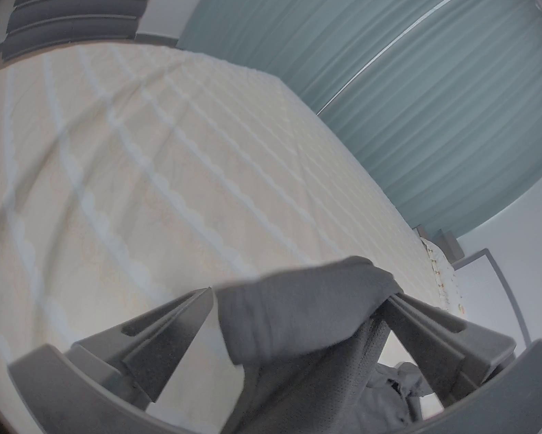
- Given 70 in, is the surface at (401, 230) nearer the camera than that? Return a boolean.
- True
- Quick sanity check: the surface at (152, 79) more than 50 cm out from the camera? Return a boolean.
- False
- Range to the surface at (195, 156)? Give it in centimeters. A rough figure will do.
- It's 23 cm away.
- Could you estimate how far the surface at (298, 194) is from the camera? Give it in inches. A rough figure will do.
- Estimated at 13 in.
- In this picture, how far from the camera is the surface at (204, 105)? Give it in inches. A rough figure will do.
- Looks like 12 in.
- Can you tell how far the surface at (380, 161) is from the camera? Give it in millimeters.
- That's 1127 mm.
